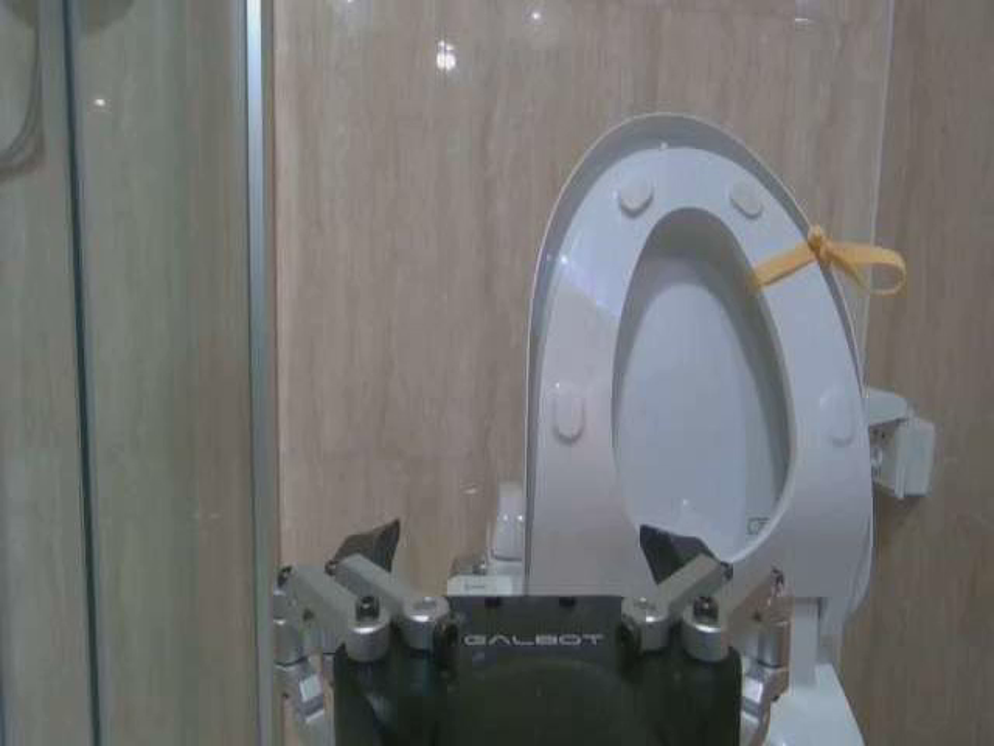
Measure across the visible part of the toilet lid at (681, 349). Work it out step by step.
Actual size ≈ 34.1 cm
Edge pixels: (530, 358), (851, 339)
Apparent size = sqrt((851 - 530)^2 + (358 - 339)^2) = 322 px
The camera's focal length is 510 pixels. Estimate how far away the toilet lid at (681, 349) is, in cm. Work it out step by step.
Depth = focal length * actual size / apparent size = 510 * 34.1 / 322 = 54.0 cm
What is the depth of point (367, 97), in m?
0.818
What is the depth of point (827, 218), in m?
0.859
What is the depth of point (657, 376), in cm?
59.1
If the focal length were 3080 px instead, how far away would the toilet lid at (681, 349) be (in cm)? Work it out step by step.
Depth = focal length * actual size / apparent size = 3080 * 34.1 / 322 = 326.2 cm
